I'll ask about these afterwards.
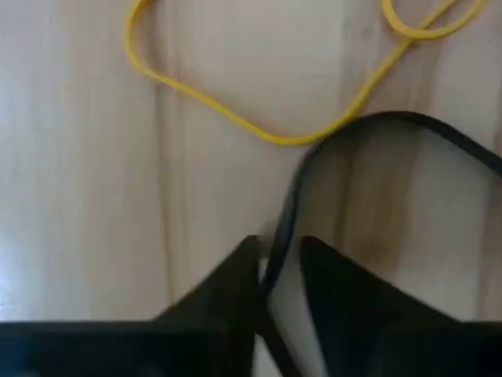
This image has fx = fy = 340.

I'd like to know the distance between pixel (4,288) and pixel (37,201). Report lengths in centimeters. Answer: 3.8cm
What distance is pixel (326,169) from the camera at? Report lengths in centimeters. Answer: 9.8cm
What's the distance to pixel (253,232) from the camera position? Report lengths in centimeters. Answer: 10.5cm
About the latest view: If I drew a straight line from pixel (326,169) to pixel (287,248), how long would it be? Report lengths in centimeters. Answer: 2.6cm
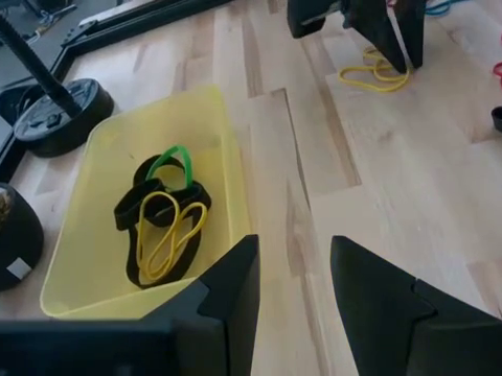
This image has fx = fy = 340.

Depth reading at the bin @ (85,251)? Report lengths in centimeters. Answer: 24.9cm
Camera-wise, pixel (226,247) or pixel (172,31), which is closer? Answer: Pixel (226,247)
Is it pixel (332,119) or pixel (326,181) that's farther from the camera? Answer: Pixel (332,119)
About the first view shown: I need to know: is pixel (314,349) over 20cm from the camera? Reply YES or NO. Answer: NO
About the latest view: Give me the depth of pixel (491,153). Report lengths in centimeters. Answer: 24.2cm
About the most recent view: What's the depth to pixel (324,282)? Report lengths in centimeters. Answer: 22.5cm
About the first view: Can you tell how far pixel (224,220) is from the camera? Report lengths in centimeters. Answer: 10.5cm
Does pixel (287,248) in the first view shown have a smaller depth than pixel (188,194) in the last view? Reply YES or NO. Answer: YES
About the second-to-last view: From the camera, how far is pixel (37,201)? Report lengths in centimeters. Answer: 11.4cm
